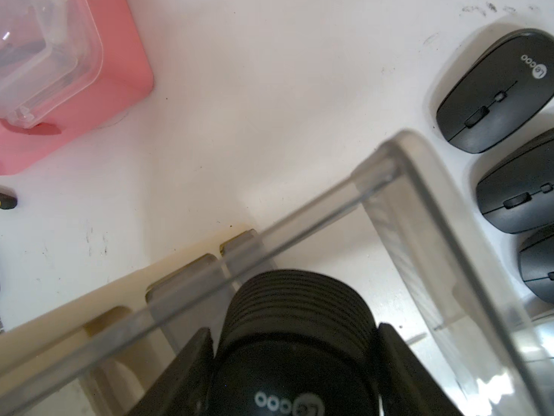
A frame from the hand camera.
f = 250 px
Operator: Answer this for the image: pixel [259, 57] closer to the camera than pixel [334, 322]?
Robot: Nope
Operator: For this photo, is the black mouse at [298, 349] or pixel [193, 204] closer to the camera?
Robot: The black mouse at [298, 349]
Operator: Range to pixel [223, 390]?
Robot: About 76 mm
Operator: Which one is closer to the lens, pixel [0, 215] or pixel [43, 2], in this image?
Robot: Pixel [43, 2]
